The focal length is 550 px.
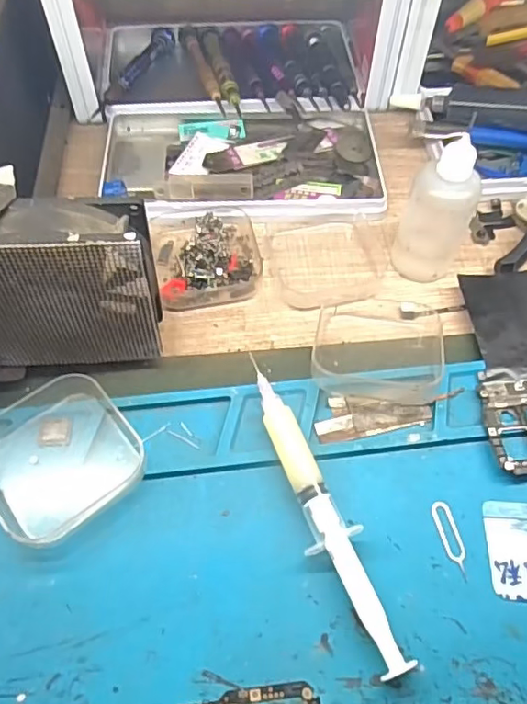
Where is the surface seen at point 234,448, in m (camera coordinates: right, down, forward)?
(-0.013, 0.044, 0.254)

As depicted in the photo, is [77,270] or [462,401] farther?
[462,401]

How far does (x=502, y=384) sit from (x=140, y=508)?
182 millimetres

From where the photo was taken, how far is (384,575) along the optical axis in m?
0.23

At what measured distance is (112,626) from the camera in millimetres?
217

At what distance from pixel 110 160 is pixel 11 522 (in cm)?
23.8

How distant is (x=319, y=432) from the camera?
26.3cm

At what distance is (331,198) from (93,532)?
23.6 centimetres

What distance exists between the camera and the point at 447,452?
0.844ft

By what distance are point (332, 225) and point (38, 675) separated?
27.1 cm

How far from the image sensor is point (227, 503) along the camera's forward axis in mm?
245

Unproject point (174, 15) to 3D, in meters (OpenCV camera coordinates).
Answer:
(-0.068, -0.257, 0.424)

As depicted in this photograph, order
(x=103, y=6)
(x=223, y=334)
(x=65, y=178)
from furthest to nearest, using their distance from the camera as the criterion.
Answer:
(x=103, y=6)
(x=65, y=178)
(x=223, y=334)

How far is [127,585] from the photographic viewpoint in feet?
0.74

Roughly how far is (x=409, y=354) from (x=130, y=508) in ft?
0.52

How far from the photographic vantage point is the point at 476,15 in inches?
15.69

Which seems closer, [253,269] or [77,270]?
[77,270]

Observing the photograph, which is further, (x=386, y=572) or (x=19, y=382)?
(x=19, y=382)

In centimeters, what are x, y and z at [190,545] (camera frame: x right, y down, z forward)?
(-3.1, 8.2, 23.4)

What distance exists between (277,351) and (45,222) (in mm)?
130

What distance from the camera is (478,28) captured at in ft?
1.34

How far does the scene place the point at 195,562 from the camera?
230 millimetres

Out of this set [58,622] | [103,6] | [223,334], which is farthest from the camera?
[103,6]
